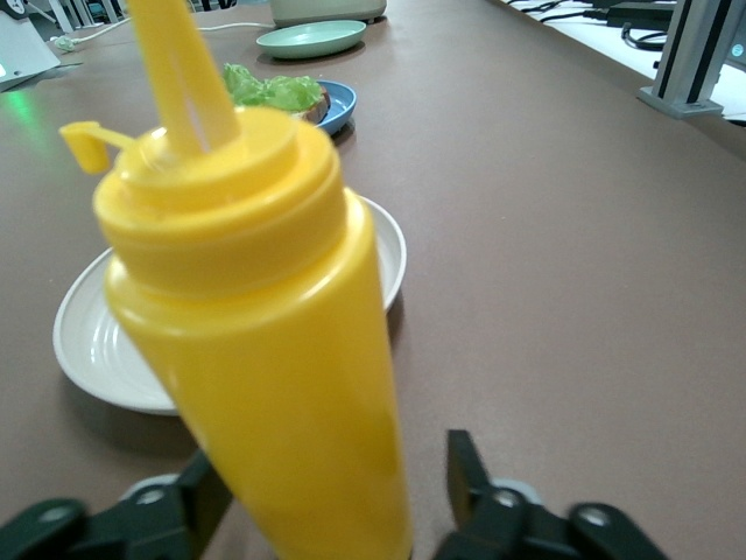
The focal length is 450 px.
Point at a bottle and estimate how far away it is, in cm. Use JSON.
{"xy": [258, 316], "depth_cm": 6.2}
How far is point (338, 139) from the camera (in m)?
0.471
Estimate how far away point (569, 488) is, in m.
0.171
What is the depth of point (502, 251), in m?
0.292
